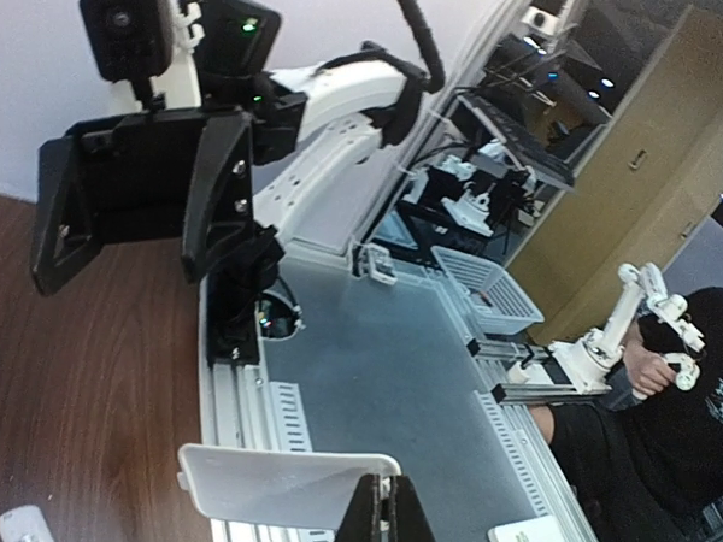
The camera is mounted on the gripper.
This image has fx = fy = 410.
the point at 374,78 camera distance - 40.4 cm
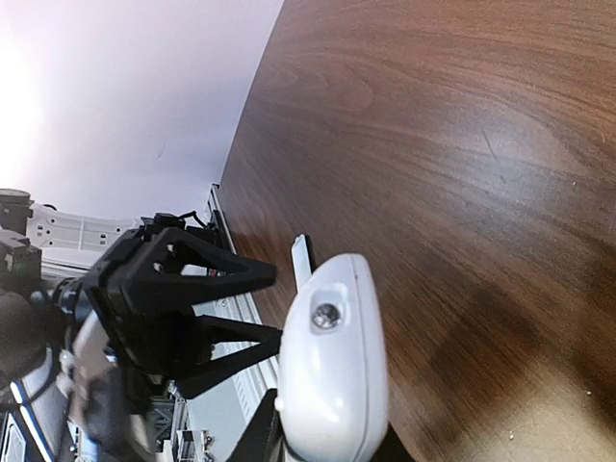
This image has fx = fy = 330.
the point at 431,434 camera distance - 14.9 cm
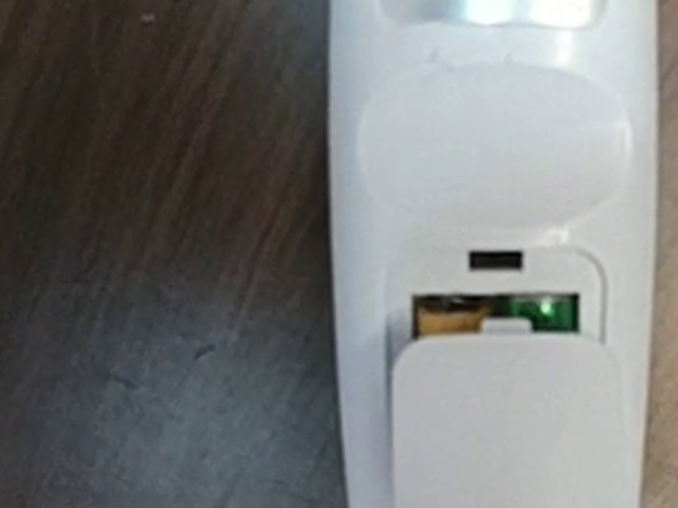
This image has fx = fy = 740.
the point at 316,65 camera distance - 11.0 cm
